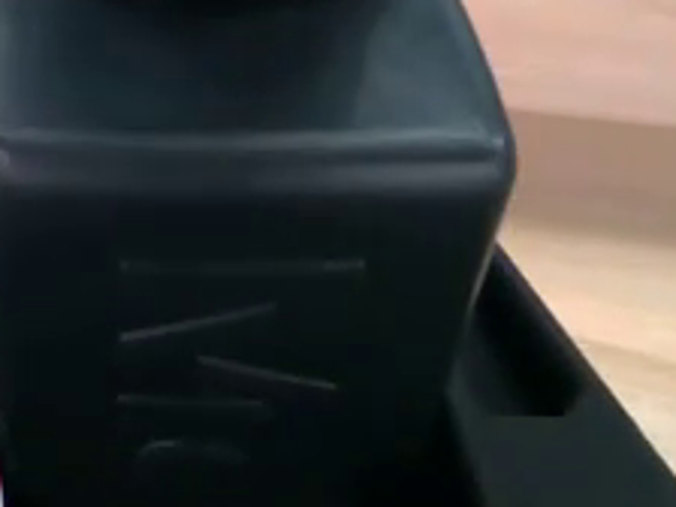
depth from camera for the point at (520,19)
55 centimetres from the camera.
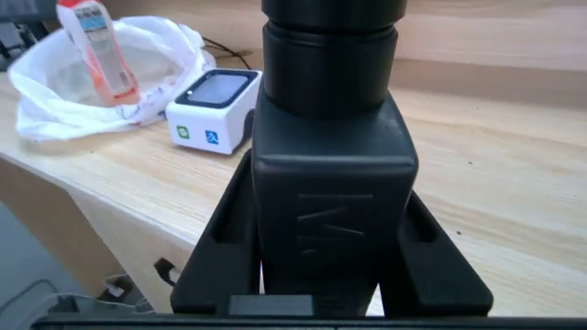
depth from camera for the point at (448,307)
6 centimetres from the camera.
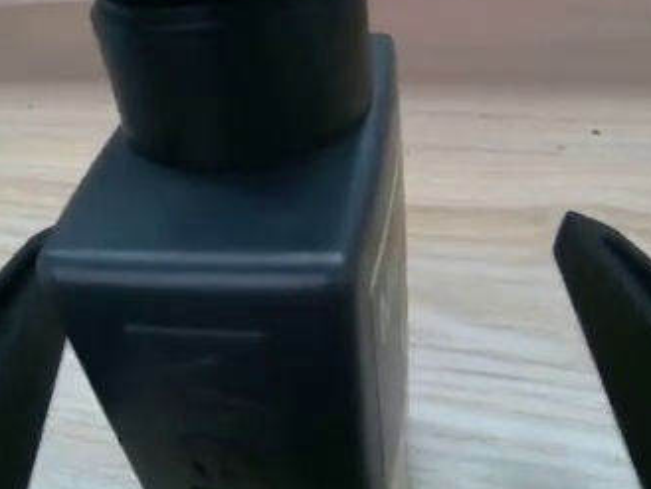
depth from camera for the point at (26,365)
9 centimetres from the camera.
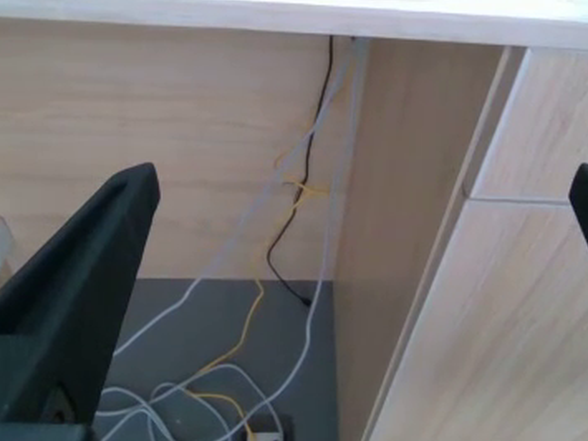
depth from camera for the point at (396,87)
63 centimetres from the camera.
